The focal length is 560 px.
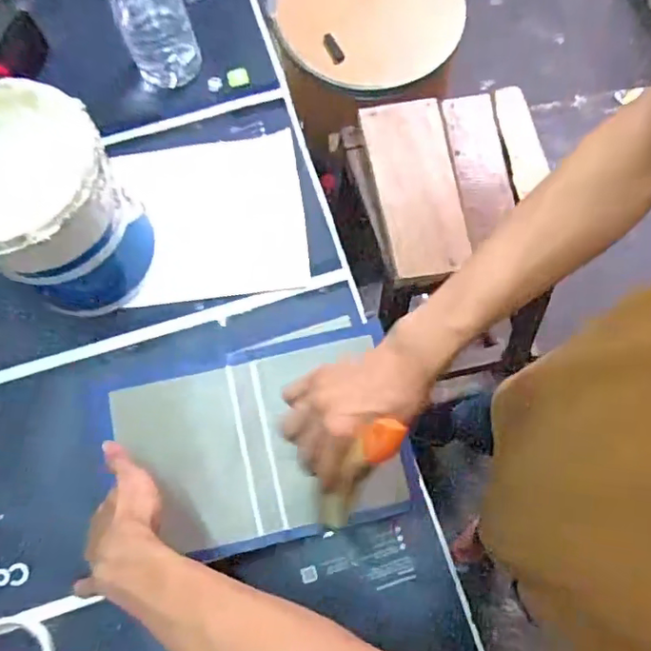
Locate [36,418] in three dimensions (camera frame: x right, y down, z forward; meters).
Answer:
(-0.361, 0.122, 0.727)

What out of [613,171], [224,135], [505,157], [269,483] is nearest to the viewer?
[613,171]

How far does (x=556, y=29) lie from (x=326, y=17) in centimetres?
126.8

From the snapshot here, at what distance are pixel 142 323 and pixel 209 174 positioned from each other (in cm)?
23.5

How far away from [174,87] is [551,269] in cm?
67.1

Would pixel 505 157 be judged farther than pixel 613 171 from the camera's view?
Yes

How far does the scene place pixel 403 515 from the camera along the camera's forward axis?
64.2 centimetres

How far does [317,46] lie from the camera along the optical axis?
120.9 cm

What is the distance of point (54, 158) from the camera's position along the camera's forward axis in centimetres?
63.5

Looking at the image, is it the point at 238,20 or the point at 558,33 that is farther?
the point at 558,33

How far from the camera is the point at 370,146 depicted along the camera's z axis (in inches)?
39.94

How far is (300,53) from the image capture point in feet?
3.925

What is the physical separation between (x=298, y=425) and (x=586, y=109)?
1.860m

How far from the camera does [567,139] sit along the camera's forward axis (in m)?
1.852

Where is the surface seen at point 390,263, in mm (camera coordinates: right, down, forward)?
(113, -98, 939)

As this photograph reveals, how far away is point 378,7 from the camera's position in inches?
48.72

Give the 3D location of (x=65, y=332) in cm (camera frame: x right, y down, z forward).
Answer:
(-33.2, 1.5, 75.6)

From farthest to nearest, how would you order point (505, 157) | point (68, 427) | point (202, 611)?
point (505, 157), point (68, 427), point (202, 611)

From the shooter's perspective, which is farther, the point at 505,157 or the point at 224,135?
the point at 505,157

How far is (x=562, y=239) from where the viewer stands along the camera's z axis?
1.303ft

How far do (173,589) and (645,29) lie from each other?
2413 millimetres

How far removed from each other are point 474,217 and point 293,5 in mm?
573

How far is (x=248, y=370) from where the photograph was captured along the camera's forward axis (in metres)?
0.630
